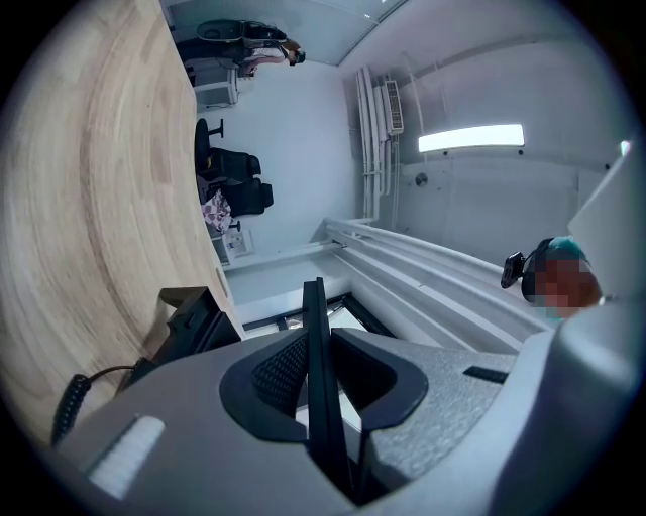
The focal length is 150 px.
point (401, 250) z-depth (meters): 1.48
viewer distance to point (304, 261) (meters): 2.32
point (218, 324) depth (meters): 0.18
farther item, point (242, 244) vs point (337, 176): point (337, 176)
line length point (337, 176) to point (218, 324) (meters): 2.74
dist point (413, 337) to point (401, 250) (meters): 0.84
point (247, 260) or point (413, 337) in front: point (413, 337)
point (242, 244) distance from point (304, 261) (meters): 0.96
